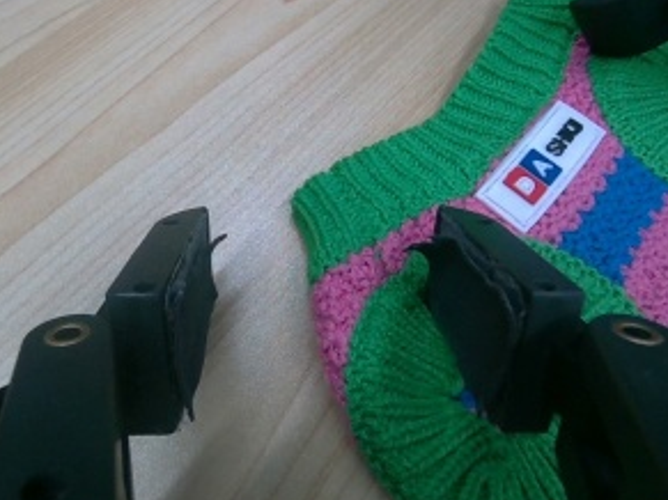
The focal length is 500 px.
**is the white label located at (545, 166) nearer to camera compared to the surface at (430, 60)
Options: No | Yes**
Yes

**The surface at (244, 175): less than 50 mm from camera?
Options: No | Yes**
No

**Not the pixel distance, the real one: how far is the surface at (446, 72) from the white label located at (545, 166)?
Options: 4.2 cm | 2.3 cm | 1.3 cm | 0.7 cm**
4.2 cm

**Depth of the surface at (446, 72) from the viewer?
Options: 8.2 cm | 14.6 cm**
14.6 cm

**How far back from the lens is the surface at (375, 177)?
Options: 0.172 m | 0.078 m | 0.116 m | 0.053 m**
0.116 m

